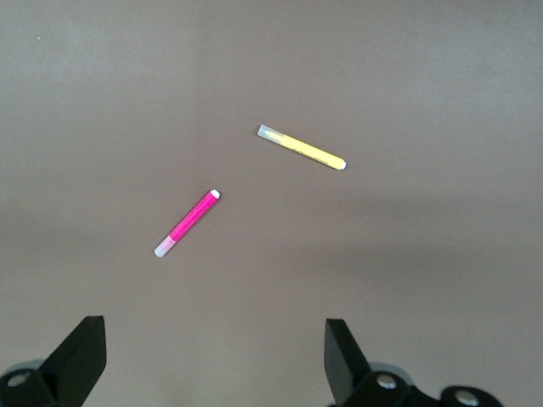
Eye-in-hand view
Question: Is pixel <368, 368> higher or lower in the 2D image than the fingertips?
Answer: lower

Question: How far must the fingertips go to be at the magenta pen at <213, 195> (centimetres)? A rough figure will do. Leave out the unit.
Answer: 38

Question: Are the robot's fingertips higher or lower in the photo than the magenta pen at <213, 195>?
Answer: lower

